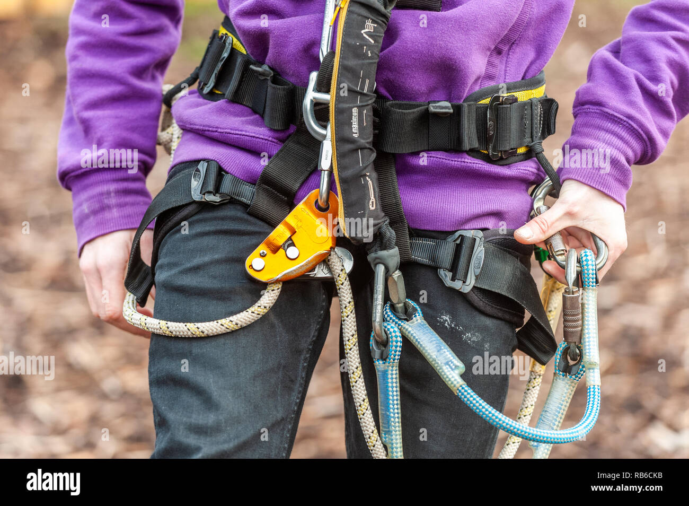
Taking its longest dimension, the screw gate carabiner @ column 572, row 308 measures about 11.0 cm.
The depth of the blue and white rope @ column 487, row 411 is 85.9 cm.
The real-world width of the purple sweatshirt cuff @ column 601, row 152 is close to 10.8 cm.
The Euclidean distance from the locking carabiner @ column 557, row 238 to the screw gate carabiner @ column 572, row 308 measures 7.6 cm.
